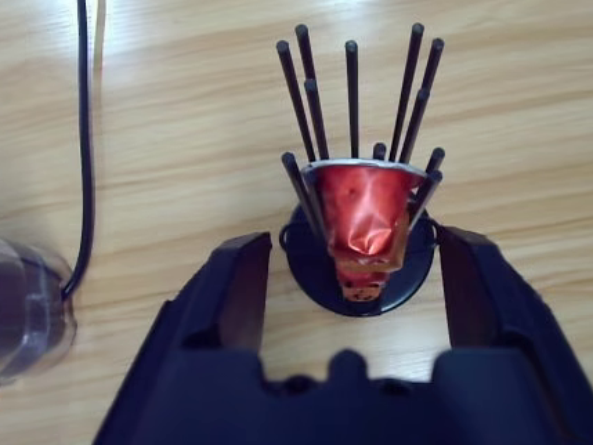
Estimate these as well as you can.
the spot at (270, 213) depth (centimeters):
32.5
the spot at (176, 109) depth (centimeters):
35.6
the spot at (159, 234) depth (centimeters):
33.1
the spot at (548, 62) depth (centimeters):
32.8
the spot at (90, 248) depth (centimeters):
33.3
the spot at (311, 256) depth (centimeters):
30.5
